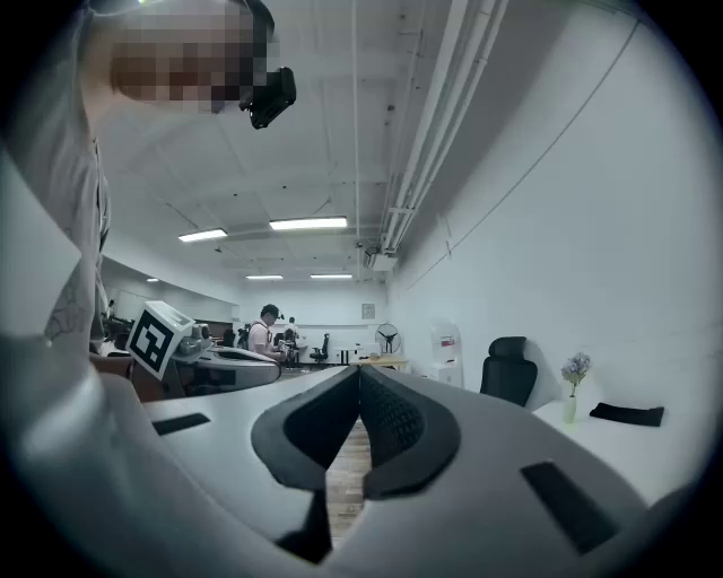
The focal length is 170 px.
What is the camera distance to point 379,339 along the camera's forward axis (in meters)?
4.446

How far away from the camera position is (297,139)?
1.872 metres

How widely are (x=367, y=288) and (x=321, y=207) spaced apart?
325.2 cm

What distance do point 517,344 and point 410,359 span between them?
2818 mm

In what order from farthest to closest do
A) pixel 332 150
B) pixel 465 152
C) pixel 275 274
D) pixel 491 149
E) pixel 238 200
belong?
1. pixel 275 274
2. pixel 238 200
3. pixel 332 150
4. pixel 465 152
5. pixel 491 149

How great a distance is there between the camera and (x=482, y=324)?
133.5 cm

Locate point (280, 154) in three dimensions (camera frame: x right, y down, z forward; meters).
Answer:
(-1.221, -1.932, 2.042)

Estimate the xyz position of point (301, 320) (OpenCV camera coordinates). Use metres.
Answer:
(-2.045, 1.205, 5.417)

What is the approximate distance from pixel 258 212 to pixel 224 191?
823 millimetres

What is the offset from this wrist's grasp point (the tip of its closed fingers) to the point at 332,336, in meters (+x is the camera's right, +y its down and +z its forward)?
(-0.960, 1.660, 5.203)

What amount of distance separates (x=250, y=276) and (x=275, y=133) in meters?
4.418

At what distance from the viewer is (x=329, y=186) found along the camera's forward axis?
107.48 inches

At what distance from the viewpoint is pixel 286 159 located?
214.7 centimetres

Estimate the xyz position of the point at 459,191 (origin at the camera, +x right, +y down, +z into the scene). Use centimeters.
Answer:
(105.8, -101.7, 160.2)

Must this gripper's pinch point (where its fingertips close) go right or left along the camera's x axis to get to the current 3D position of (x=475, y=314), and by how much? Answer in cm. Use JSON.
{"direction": "right", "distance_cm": 108.4}

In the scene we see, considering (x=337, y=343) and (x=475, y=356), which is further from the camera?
(x=337, y=343)

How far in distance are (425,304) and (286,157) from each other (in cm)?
319.4

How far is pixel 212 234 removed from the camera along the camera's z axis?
2424 mm

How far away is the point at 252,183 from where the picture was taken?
244.8cm

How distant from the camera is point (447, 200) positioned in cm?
186.2

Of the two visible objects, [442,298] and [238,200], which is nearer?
[442,298]

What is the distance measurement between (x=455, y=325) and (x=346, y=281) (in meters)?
4.404

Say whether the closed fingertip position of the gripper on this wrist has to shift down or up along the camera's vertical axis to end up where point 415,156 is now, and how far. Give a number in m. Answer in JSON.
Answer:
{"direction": "up", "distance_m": 1.213}

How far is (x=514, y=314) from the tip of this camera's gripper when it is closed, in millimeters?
1417

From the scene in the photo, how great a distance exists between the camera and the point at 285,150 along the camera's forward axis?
6.579 ft

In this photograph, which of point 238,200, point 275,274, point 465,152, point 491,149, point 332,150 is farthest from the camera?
point 275,274

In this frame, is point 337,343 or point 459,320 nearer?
point 459,320
